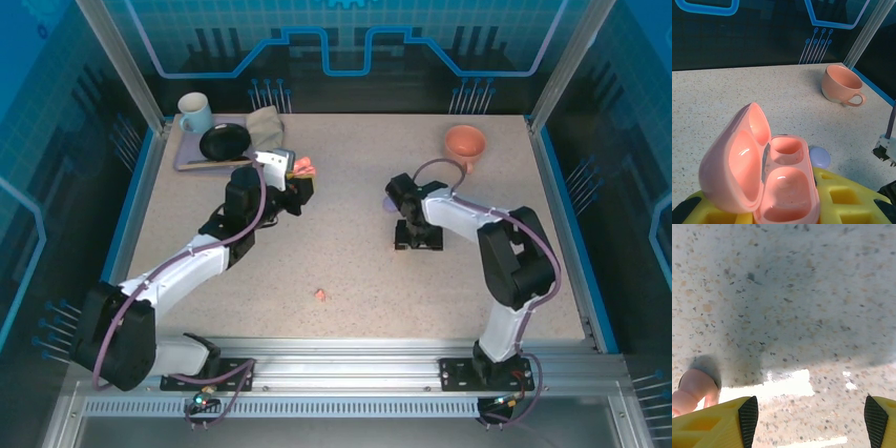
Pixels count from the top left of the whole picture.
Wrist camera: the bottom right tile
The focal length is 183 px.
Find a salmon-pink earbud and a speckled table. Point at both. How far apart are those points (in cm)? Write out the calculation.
Salmon-pink earbud: pixel (692, 390), depth ≈ 9.2 cm
Speckled table: pixel (844, 294), depth ≈ 9.7 cm
Difference in the image plane ≈ 9.3 cm
Depth difference = 9.7 - 9.2 = 0.5 cm
Distance = √(difference in the image plane² + depth difference²) = √(9.3² + 0.5²) = 9.3 cm
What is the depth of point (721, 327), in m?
0.095
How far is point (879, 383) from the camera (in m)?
0.117
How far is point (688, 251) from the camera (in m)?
0.083
